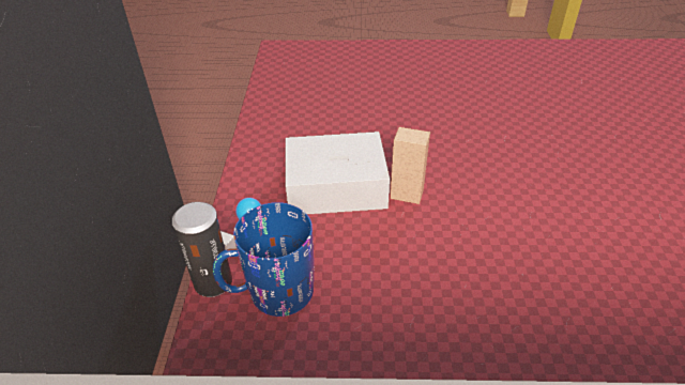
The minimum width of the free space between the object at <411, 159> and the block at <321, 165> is 7 millimeters.
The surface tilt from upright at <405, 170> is 0°.
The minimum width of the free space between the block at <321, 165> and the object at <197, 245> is 136 millimeters.
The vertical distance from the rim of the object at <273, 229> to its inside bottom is 112 millimeters.
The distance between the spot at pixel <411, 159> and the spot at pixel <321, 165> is 139 millimeters.
